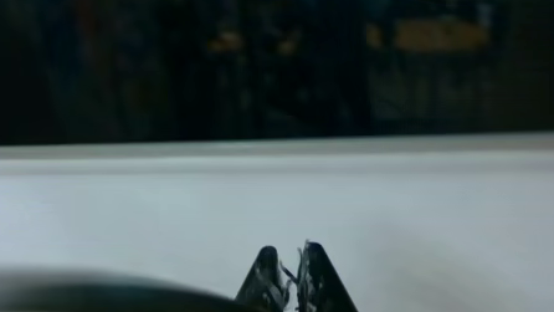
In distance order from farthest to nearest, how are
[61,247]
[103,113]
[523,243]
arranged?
[61,247], [103,113], [523,243]

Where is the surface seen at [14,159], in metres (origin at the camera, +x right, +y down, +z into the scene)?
(-0.410, 0.006, 0.631)

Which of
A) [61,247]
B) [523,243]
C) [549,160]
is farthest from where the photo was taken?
[61,247]

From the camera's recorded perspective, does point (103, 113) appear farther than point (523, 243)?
Yes

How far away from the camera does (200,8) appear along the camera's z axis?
0.532 metres

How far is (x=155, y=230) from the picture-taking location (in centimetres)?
64.5

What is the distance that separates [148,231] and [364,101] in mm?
391

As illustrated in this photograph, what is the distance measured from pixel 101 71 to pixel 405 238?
1.682ft

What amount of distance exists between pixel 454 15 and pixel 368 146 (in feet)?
0.649

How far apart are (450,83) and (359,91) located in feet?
0.395

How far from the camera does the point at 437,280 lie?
2.052 ft

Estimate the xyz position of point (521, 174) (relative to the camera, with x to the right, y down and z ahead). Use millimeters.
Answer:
(321, 24, 524)

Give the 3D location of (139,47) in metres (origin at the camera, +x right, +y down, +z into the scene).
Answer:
(-0.196, -0.154, 0.570)

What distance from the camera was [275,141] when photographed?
60.9 centimetres

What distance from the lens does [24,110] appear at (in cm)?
64.7

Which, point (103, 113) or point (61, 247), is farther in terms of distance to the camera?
point (61, 247)

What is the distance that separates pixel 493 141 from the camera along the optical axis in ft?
1.714

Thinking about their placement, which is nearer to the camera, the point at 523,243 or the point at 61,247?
the point at 523,243

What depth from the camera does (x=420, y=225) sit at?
1.906ft

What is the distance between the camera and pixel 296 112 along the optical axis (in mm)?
582

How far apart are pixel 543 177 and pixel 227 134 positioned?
43.9 centimetres

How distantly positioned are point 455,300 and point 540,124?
0.299 metres

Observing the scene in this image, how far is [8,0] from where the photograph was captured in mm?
564
